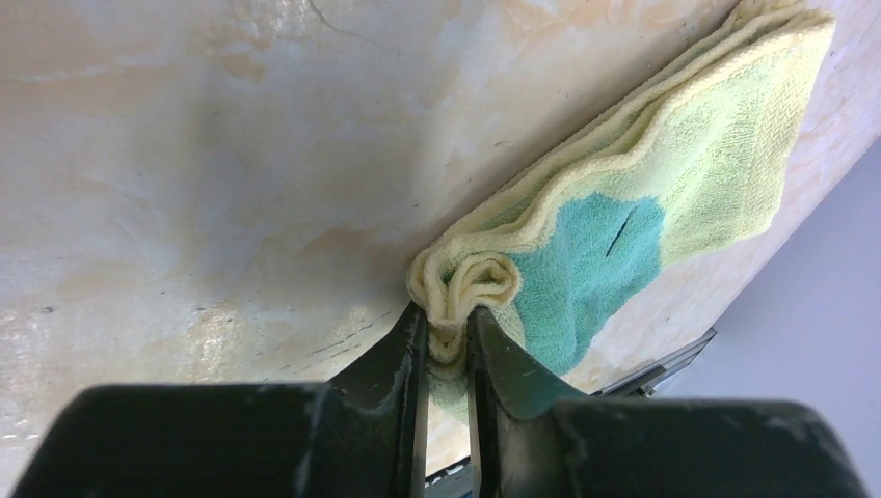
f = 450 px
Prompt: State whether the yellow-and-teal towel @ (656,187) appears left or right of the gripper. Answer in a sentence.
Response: To bring the tool in line with the yellow-and-teal towel @ (656,187), nudge it right.

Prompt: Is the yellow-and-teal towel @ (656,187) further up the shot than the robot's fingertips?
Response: Yes.

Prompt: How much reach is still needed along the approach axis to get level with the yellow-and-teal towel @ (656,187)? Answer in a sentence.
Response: Along the gripper's pointing direction, the yellow-and-teal towel @ (656,187) lies ahead of the fingertips by 4.4 cm.

